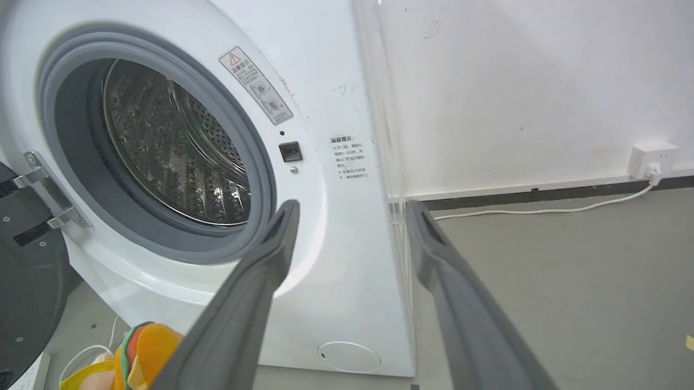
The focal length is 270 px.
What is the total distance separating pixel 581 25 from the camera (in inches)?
22.90

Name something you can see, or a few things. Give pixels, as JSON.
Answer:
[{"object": "wall socket", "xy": [650, 157]}]

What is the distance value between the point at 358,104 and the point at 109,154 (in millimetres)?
452

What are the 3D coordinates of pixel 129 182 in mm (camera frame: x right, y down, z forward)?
(-382, -17, 461)

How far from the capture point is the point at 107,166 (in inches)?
17.08

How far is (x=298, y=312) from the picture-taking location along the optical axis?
16.61 inches

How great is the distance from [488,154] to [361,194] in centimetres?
64.1

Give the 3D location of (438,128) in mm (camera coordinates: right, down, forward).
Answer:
(267, -185, 765)

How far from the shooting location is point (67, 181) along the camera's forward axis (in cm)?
39.0

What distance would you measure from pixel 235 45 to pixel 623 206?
1022mm

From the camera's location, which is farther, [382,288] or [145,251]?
[145,251]

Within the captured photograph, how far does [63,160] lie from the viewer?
365 mm

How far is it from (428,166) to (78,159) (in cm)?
79.4

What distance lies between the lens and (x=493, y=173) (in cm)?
80.1

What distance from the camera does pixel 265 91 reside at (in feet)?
0.87

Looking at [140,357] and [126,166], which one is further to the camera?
[126,166]

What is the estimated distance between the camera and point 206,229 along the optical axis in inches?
19.33

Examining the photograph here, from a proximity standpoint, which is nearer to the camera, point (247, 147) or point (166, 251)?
point (247, 147)
